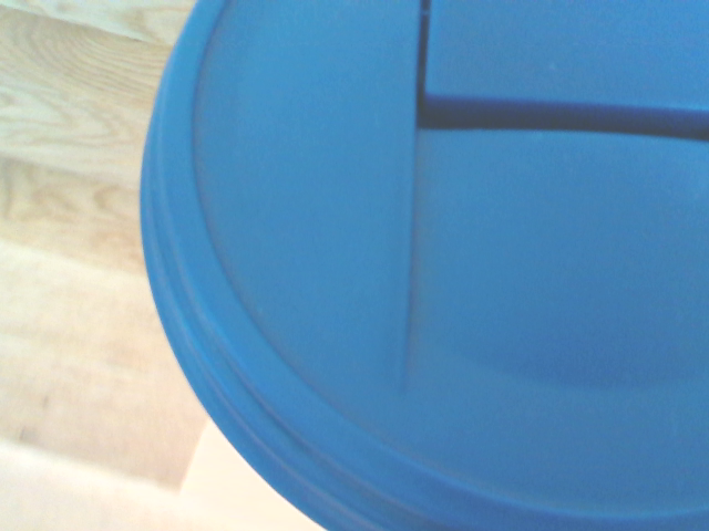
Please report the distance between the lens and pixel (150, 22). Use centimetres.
~42.3 centimetres
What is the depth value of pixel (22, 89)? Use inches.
~15.8 inches
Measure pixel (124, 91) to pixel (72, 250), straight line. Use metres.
~0.105 metres
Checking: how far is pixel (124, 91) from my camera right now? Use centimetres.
~40.3 centimetres
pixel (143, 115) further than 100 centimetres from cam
no
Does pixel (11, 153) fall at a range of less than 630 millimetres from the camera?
yes
